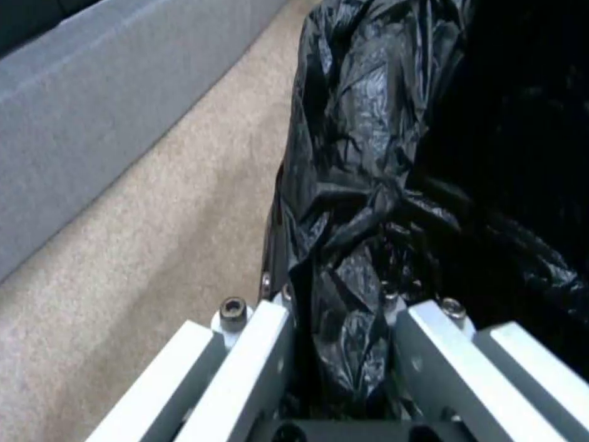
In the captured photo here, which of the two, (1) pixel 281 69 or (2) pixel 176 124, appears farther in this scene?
(1) pixel 281 69

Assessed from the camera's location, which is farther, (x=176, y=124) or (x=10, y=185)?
(x=176, y=124)

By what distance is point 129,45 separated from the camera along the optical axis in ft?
1.35

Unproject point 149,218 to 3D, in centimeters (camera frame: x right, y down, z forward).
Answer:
(-22.5, -0.3, 46.8)

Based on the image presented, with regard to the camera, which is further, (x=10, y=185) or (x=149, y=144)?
(x=149, y=144)

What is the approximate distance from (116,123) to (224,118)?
198 mm

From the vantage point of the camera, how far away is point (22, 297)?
1.279ft

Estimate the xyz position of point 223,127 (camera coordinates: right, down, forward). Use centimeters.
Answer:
(-13.4, -13.3, 57.6)

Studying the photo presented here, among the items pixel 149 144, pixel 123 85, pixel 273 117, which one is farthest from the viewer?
pixel 273 117

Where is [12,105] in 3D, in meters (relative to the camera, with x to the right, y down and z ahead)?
(-0.298, -0.092, 0.316)

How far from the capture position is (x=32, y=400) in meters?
0.34

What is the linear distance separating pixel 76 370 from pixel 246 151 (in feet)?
1.15

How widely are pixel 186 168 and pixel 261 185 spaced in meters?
0.13

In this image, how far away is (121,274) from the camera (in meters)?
0.42

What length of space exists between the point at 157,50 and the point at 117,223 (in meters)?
0.20

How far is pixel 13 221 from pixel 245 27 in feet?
1.56

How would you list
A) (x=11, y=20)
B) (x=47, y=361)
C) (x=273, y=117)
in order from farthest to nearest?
(x=273, y=117), (x=47, y=361), (x=11, y=20)

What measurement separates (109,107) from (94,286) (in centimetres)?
18.6

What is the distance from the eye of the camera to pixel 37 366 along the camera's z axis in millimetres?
359

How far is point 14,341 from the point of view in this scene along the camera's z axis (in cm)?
36.7

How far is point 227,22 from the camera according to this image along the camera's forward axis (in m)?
0.58

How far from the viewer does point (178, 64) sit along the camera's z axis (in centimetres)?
50.1

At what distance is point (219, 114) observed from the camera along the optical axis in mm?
589
